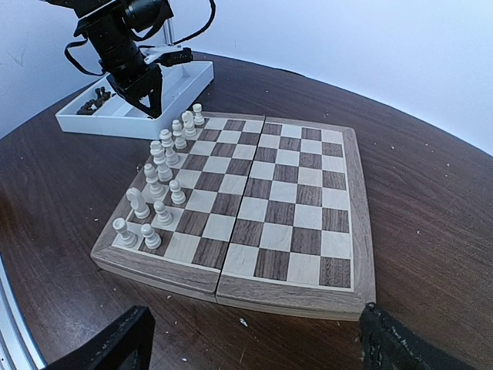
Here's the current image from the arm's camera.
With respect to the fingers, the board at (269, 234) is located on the right.
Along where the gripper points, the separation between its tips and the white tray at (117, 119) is 13.5 in.
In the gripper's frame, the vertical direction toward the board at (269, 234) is down.
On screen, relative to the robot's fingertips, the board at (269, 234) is higher.
